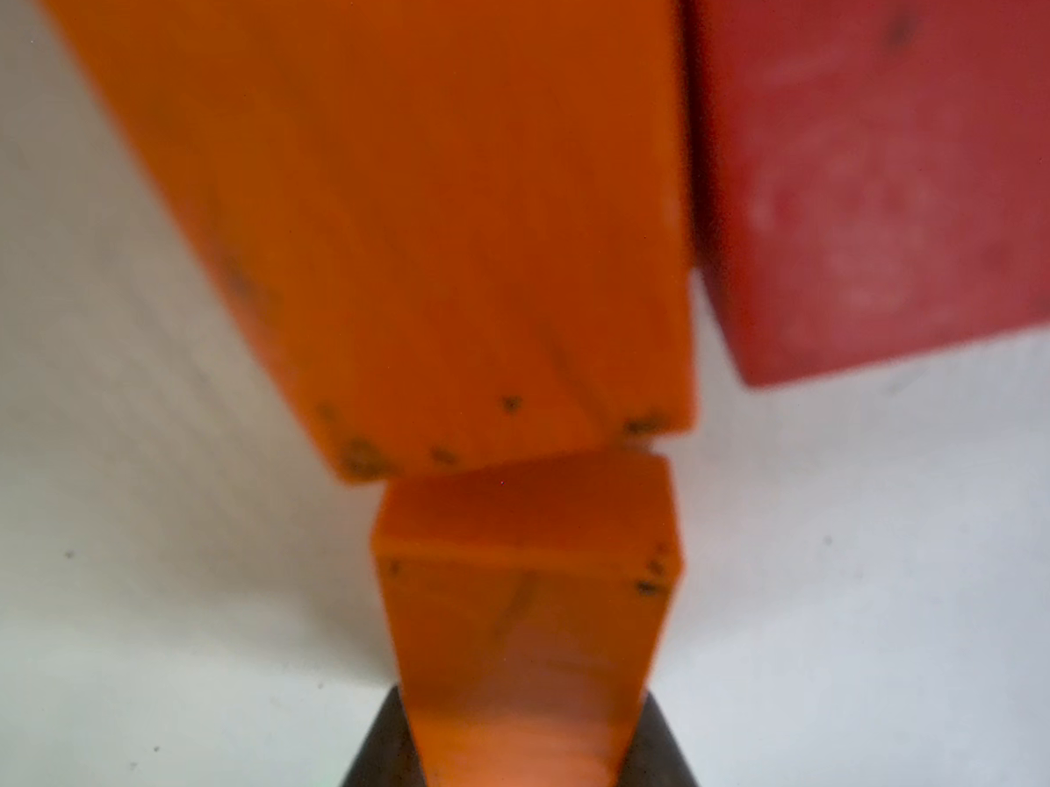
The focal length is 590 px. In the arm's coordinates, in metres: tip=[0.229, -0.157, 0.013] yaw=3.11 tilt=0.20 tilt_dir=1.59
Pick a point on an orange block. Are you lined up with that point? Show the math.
Orange block: at (514, 707)
Spot straight below the gripper: (520, 718)
Error right in the image ≈ -0.001 m
Error up in the image ≈ 0.027 m
Image right, in the arm's axes = (cos(yaw), sin(yaw)) = (cos(3.11), sin(3.11)) = (-1.000, 0.032)
Image up, in the arm's axes = (-sin(yaw), cos(yaw)) = (-0.032, -1.000)
Move = error right · image right + error up · image up = -0.001 · (-1.000, 0.032) + 0.027 · (-0.032, -1.000) = (0.000, -0.027) m
Target = tip + move = (0.229, -0.157) + (0.000, -0.027) = (0.229, -0.184) m
Length of the move = √(0.000² + (-0.027)²) = 0.027 m
Lined up (within 0.02 m)? 0.027 ≥ 0.02, so no
